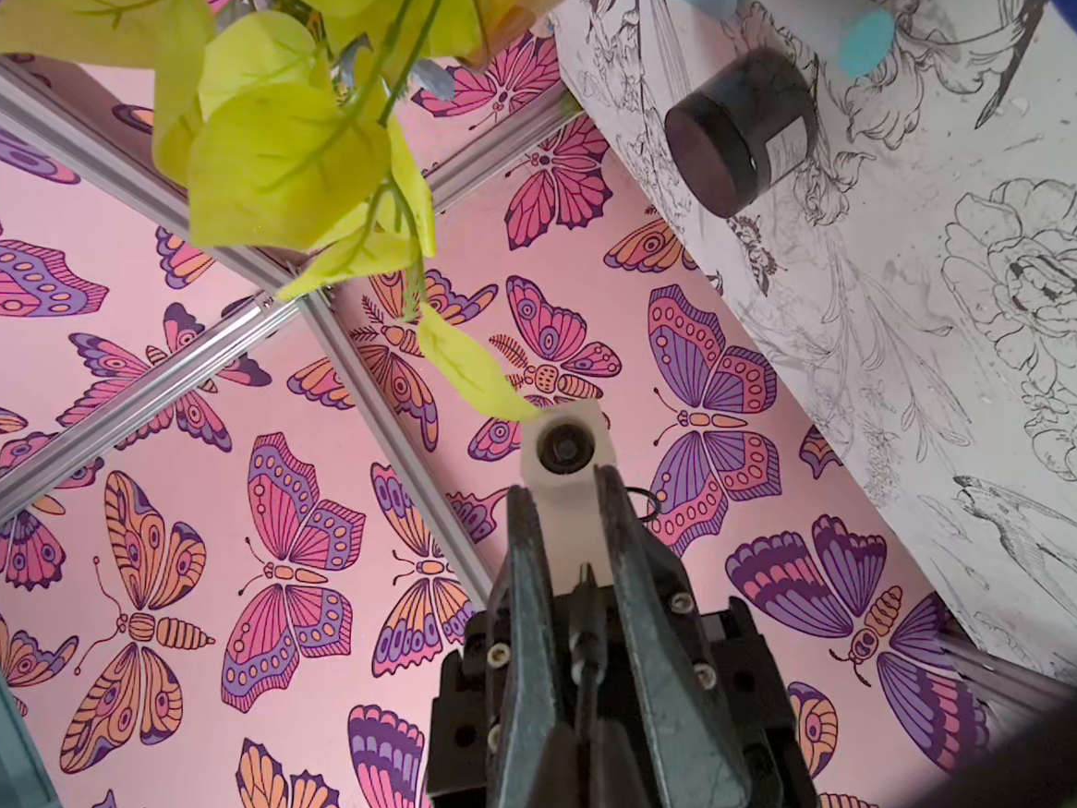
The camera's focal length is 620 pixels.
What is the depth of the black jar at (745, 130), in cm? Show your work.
Real span ≈ 6.5 cm
Edge pixels: (708, 81), (781, 177)
Span in pixels = √((781 − 708)² + (177 − 81)²) = 121 px
Distance = focal length × real span ÷ span in pixels = 620 × 6.5 ÷ 121 = 33.3 cm
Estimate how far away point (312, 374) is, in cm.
77.7
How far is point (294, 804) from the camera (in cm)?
71.6
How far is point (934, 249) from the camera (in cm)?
32.8
